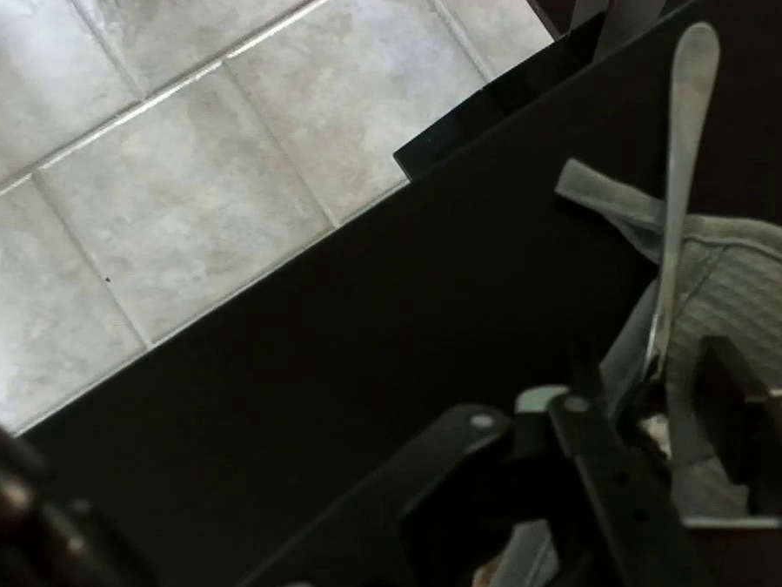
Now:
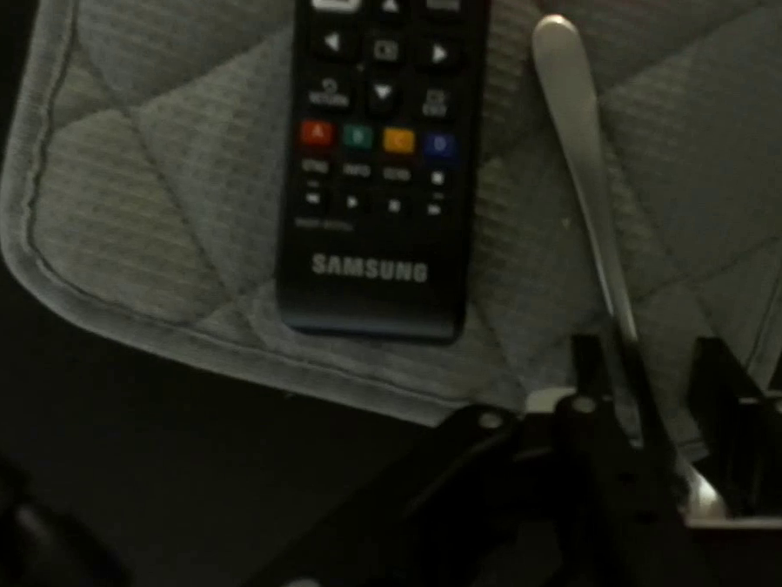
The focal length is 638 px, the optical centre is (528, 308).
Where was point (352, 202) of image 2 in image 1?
out of view
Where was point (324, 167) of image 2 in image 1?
out of view
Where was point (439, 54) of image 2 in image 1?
out of view
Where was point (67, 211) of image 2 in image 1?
out of view
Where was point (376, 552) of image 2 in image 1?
on the gripper
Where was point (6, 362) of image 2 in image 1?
out of view
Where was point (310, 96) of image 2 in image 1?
out of view
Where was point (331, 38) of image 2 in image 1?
out of view
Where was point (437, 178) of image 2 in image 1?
out of view
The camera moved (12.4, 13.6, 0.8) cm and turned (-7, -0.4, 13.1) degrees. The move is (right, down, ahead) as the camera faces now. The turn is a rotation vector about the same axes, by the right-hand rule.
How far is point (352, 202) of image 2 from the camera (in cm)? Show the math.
In image 1: out of view, so can't triangulate
Estimated depth ≈ 14.2 cm
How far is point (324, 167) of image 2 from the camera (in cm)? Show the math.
In image 1: out of view, so can't triangulate
Estimated depth ≈ 14.2 cm
